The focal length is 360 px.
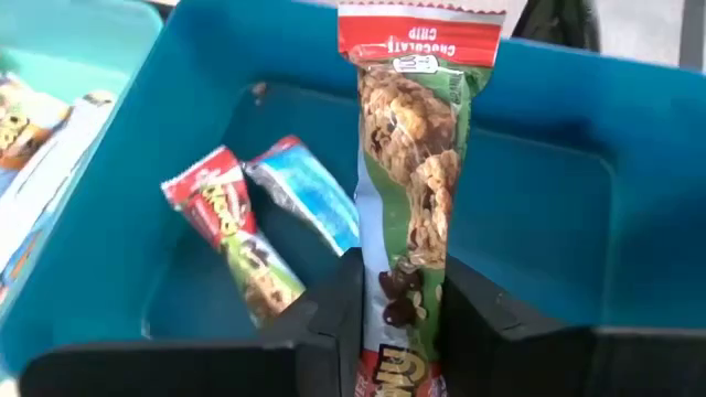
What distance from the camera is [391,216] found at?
8.1 cm

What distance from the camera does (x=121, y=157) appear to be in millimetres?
175

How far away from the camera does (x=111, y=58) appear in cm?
25.7

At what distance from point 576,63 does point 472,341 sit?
0.154 m

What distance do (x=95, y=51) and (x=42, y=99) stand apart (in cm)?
4.7

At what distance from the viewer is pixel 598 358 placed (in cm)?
3.9

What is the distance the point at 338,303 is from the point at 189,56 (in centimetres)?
18.0

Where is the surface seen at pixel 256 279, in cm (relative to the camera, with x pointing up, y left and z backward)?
(-3.9, 4.6, -18.2)

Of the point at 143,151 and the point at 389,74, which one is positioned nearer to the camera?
the point at 389,74

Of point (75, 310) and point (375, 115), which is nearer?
point (375, 115)

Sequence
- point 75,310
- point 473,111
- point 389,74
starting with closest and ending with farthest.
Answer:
1. point 389,74
2. point 75,310
3. point 473,111

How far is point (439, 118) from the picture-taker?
0.079 metres

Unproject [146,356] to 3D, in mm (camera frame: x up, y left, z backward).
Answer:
(-17, 21, -38)

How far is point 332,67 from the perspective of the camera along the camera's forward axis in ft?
0.713

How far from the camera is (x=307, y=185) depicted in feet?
0.667

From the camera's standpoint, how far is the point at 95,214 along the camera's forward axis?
16.9cm

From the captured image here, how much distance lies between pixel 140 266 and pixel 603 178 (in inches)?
10.22

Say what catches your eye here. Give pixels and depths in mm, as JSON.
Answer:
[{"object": "blue bin", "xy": [99, 165], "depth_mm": 168}, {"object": "chocolate chip bar", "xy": [414, 165], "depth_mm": 78}]
